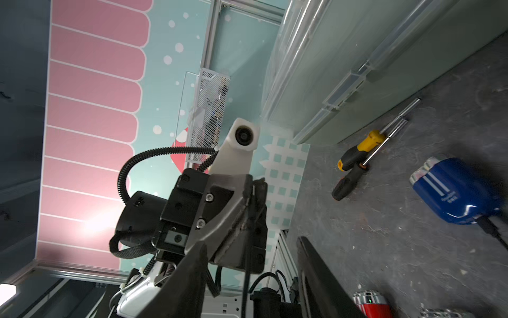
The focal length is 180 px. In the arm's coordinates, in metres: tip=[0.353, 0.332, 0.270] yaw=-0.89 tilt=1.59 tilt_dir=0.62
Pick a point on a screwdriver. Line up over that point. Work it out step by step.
Screwdriver: pixel (346, 184)
Going straight down, the gripper lands: right of the image
Error right in the image ≈ -0.063 m
Error up in the image ≈ 0.256 m
Image right, in the arm's axes = (cos(yaw), sin(yaw)) = (cos(-0.89), sin(-0.89)) = (0.629, -0.777)
Image up, in the arm's axes = (-sin(yaw), cos(yaw)) = (0.777, 0.629)
Move = error right * image right + error up * image up = -0.063 * (0.629, -0.777) + 0.256 * (0.777, 0.629) = (0.159, 0.210) m
Target = tip + move = (0.353, 0.332) + (0.159, 0.210) = (0.512, 0.542) m
Length of the move = sqrt(0.159^2 + 0.210^2) = 0.263 m
Lined up before moving (within 0.02 m)? 0.263 >= 0.02, so no
